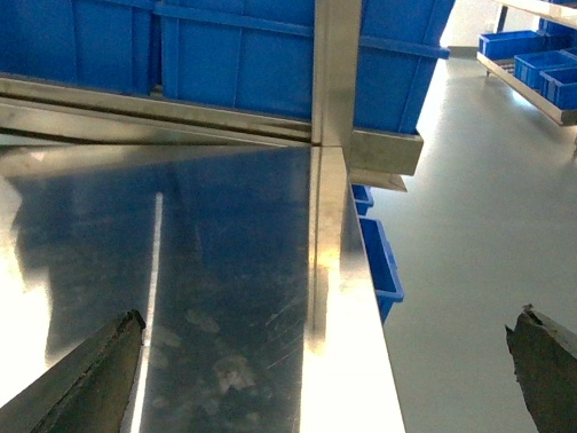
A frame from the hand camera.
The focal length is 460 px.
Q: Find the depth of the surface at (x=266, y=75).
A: It's about 30.7 in away.
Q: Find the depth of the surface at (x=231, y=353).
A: It's about 14.4 in away.
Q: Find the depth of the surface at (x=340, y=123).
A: It's about 28.7 in away.
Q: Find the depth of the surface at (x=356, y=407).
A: It's about 12.8 in away.
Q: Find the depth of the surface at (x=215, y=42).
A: It's about 29.7 in away.
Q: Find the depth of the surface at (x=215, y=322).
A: It's about 15.6 in away.
